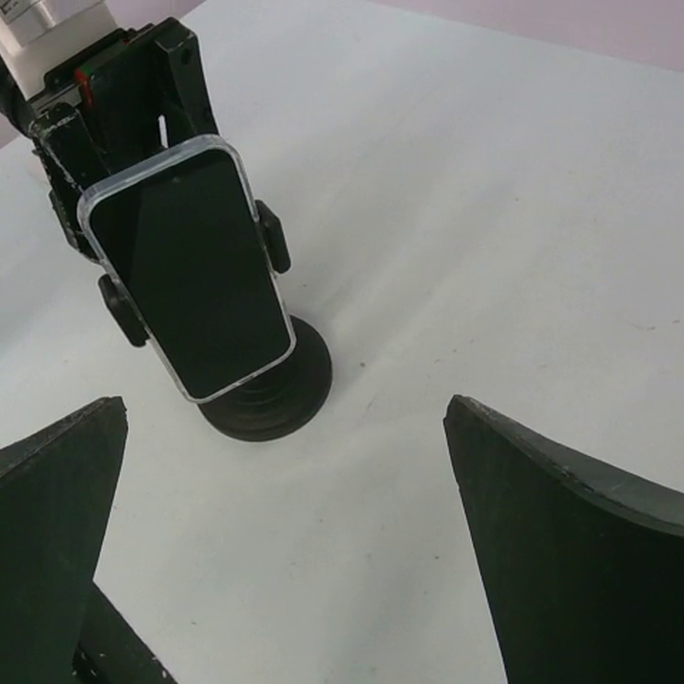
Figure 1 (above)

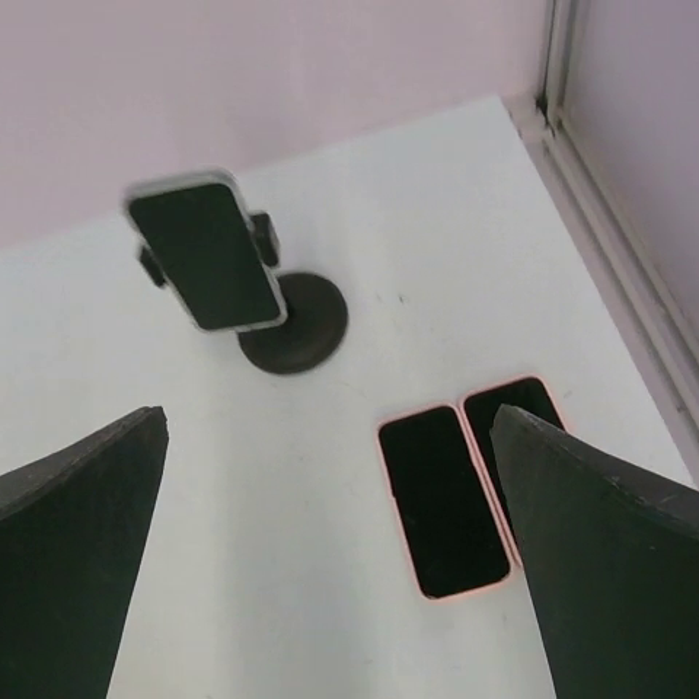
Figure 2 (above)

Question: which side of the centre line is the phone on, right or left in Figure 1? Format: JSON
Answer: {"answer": "left"}

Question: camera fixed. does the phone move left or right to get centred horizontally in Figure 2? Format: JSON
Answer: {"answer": "left"}

